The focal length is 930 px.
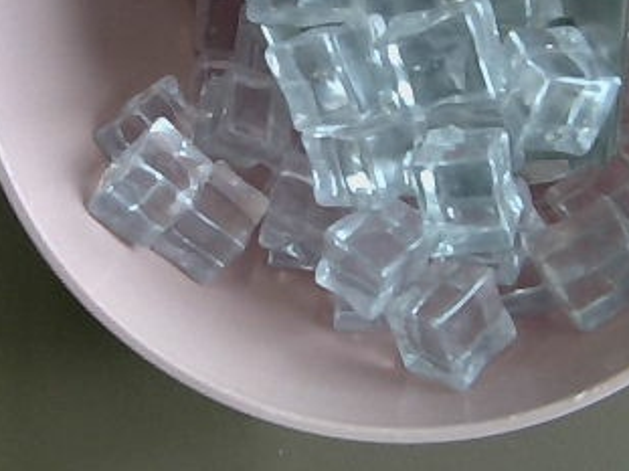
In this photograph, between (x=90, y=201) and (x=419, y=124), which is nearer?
(x=419, y=124)

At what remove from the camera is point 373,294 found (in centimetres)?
23.7

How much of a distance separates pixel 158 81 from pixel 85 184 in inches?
1.57

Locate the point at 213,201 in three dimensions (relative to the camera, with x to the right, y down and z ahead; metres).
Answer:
(-0.027, -0.009, 0.251)

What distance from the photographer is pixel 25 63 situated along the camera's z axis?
0.762 feet

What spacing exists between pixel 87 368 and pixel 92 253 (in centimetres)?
10.3

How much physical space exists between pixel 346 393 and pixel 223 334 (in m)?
0.036

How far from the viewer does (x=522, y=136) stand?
0.719ft

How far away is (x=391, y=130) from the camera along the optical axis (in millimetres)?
224

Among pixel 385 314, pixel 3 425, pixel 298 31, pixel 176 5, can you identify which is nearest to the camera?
pixel 298 31

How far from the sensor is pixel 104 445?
0.331 m

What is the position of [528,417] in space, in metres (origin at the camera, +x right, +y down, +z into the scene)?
(0.049, 0.041, 0.222)

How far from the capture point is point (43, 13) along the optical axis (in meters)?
0.239

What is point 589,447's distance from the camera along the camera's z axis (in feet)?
1.062

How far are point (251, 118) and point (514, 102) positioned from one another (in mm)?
72

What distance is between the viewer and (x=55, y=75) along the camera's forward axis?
246 mm

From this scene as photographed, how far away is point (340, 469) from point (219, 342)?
10.4 centimetres

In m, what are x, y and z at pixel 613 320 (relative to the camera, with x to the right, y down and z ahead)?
(0.074, 0.021, 0.238)

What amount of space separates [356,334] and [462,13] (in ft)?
0.326

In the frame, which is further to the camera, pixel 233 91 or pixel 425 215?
pixel 233 91

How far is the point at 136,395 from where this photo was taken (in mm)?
328

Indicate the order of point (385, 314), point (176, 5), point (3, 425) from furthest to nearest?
point (3, 425) → point (176, 5) → point (385, 314)

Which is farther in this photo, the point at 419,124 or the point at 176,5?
the point at 176,5
